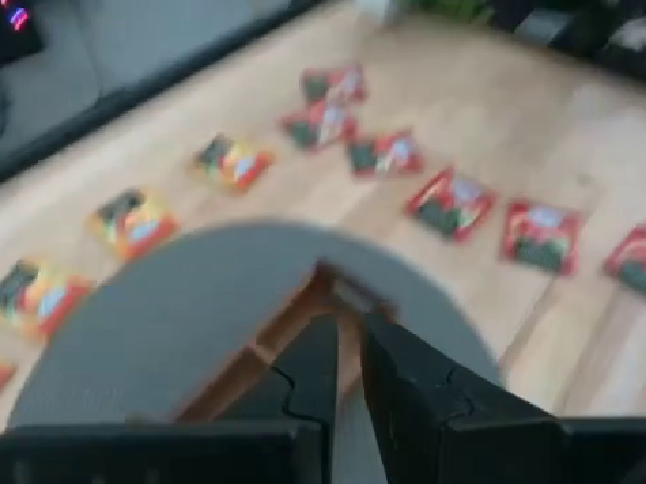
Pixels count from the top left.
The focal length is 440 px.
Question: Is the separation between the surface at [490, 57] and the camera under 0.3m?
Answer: no

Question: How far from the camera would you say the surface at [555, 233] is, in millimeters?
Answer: 438mm

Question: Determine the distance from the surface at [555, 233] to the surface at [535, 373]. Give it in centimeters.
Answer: 15.1cm

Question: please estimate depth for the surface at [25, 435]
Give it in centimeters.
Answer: 3.4cm

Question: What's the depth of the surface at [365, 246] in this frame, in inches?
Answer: 16.6in

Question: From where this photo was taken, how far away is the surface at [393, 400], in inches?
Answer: 3.1in

